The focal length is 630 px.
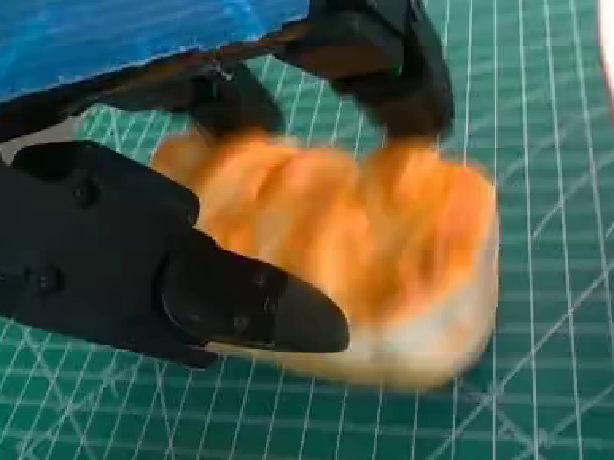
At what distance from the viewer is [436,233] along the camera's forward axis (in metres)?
0.141

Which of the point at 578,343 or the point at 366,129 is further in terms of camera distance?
the point at 366,129

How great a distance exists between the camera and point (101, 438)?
187mm

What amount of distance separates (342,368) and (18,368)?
12.6 cm

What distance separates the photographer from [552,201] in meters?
0.192

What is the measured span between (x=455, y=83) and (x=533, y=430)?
5.32 inches

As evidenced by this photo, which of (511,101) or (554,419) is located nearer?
(554,419)

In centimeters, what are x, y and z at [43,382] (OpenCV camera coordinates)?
(-8.5, 4.9, 20.6)

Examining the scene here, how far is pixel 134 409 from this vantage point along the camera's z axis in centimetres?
19.0

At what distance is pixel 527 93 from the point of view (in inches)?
8.79

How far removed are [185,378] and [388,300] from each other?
0.270 feet

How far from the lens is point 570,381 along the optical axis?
15.7 centimetres

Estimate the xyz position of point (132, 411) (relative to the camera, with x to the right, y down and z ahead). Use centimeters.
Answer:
(-5.2, 5.4, 19.0)

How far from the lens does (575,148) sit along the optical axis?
202 millimetres

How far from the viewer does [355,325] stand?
13.8 centimetres

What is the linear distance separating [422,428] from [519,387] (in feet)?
0.089

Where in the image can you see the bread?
[358,241]
